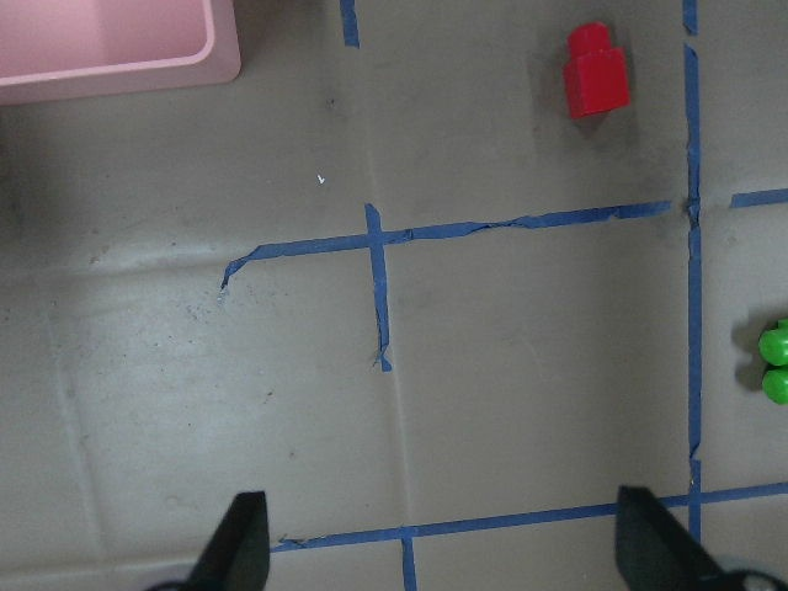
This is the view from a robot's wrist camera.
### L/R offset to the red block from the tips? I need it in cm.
11.7 centimeters to the right

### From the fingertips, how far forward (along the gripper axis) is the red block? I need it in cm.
roughly 23.5 centimeters

